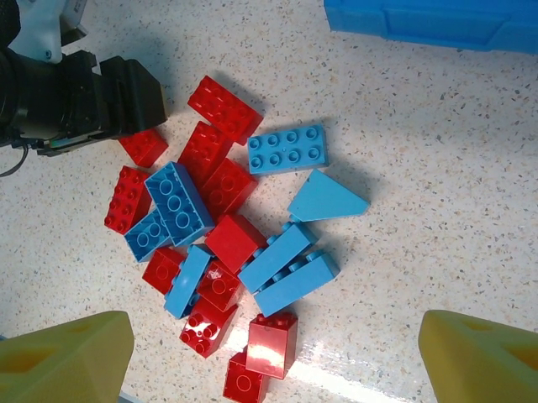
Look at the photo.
[request] Which way should I jog the tool to line it up with the light blue flat eight-stud brick, left or right?
[reply] right
[request] Is the gripper going to be short of the light blue flat eight-stud brick even after moving 400 mm in the direction it points? Write 1 for yes and 0 for no.
[reply] 0
